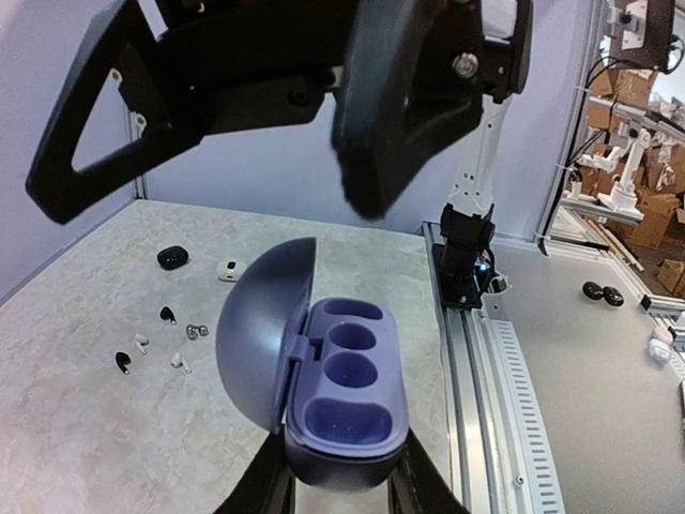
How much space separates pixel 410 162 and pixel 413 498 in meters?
0.068

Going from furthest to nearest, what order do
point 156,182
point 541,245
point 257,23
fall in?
1. point 156,182
2. point 541,245
3. point 257,23

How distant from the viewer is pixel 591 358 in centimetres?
46.6

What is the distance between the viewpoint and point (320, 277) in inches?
23.80

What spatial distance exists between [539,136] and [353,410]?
803 mm

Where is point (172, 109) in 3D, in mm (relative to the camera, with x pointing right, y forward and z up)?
(-63, 121, 54)

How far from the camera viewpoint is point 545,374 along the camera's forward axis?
43.8 centimetres

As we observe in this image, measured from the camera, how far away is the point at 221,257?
2.061 feet

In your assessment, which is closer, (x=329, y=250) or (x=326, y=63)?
(x=326, y=63)

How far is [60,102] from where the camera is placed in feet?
0.247

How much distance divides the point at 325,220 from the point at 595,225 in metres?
0.876

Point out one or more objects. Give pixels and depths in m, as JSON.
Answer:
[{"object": "open purple charging case", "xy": [348, 375], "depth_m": 0.090}]

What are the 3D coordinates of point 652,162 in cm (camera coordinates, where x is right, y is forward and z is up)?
(328.9, 277.5, 94.4)

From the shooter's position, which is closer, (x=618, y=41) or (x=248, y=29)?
(x=248, y=29)

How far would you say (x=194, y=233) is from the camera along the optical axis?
69.3cm

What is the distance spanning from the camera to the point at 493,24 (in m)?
0.313

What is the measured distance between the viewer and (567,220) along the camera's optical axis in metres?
0.969

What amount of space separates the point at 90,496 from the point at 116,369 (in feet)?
0.565
